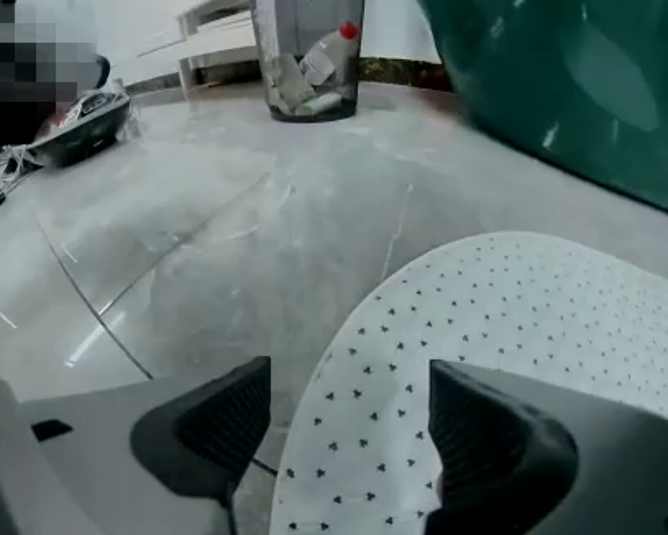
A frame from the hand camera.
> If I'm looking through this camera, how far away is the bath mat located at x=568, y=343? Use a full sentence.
The bath mat located at x=568, y=343 sits 0.126 metres from the camera.
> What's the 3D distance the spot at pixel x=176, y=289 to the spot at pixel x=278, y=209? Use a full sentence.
Measured point to point, the spot at pixel x=176, y=289 and the spot at pixel x=278, y=209 are 0.115 metres apart.
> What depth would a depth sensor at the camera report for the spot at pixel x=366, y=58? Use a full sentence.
The distance between the lens and the spot at pixel x=366, y=58 is 0.707 metres.
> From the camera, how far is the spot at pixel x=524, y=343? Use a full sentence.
From the viewpoint of this photo, the spot at pixel x=524, y=343 is 0.132 metres away.
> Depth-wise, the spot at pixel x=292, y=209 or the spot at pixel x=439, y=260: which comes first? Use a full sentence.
Of the spot at pixel x=292, y=209 and the spot at pixel x=439, y=260, the lower depth value goes to the spot at pixel x=439, y=260.
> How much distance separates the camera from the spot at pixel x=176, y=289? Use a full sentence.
The distance from the camera to the spot at pixel x=176, y=289 is 0.172 metres.
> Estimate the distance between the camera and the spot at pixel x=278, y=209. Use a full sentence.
Relative to the camera, the spot at pixel x=278, y=209 sits at a depth of 0.233 metres.
